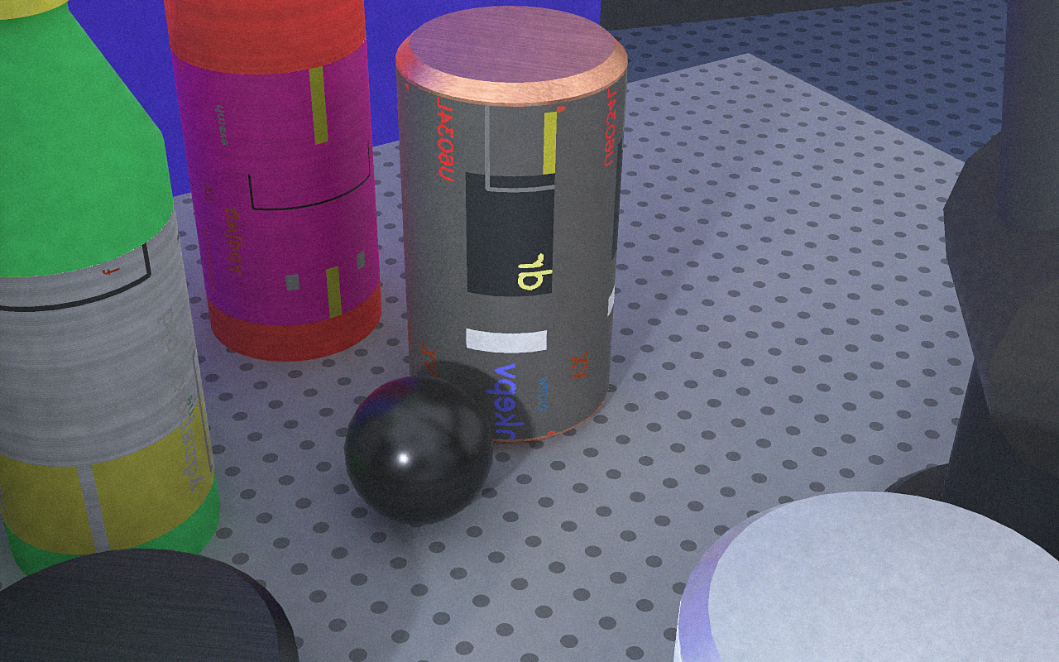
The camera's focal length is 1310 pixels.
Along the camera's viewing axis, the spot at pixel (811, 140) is 60.3 centimeters out.
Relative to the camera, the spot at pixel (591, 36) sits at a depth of 37.6 centimeters.
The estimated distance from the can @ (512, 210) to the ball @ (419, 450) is 7.1 centimeters.
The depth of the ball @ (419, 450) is 35.7 centimeters.
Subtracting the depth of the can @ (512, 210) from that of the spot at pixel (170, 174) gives 34.6 centimeters.
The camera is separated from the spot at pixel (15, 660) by 29.4 centimeters.
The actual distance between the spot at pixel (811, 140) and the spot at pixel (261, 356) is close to 28.5 centimeters.
